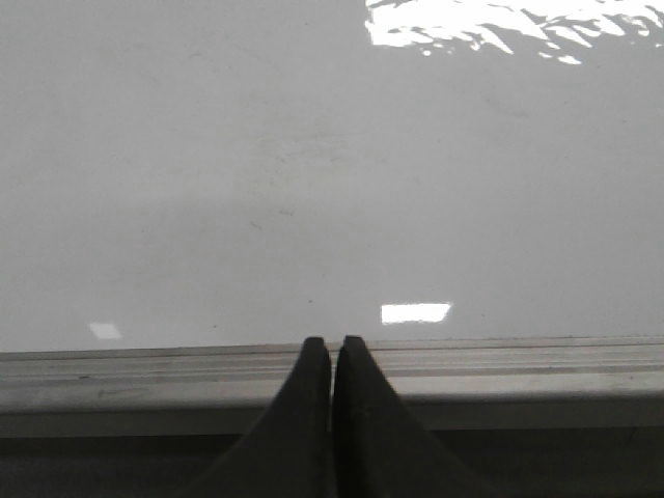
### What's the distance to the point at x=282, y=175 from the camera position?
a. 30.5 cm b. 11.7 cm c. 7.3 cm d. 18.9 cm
d

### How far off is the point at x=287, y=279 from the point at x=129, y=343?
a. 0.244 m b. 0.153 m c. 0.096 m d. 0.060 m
d

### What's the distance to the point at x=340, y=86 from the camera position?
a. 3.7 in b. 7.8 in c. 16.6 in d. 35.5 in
b

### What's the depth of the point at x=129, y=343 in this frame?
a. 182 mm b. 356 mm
a

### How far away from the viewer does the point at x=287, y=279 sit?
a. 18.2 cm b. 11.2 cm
a

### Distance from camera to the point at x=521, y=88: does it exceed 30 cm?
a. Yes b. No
b

